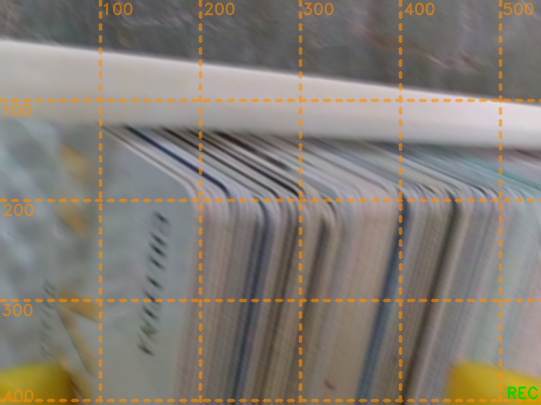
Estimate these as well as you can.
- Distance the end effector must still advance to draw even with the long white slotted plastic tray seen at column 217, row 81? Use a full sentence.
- Along the gripper's pointing direction, the long white slotted plastic tray seen at column 217, row 81 lies ahead of the fingertips by 0.6 centimetres.
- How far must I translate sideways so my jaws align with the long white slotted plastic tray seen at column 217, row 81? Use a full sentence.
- Lining my fingers up with the long white slotted plastic tray seen at column 217, row 81 takes a sideways move of 0.5 centimetres to the left.
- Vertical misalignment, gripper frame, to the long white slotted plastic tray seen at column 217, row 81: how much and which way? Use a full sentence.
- For the arm to point straight at the long white slotted plastic tray seen at column 217, row 81, its up/down shift in the gripper's own frame is 4.6 centimetres up.
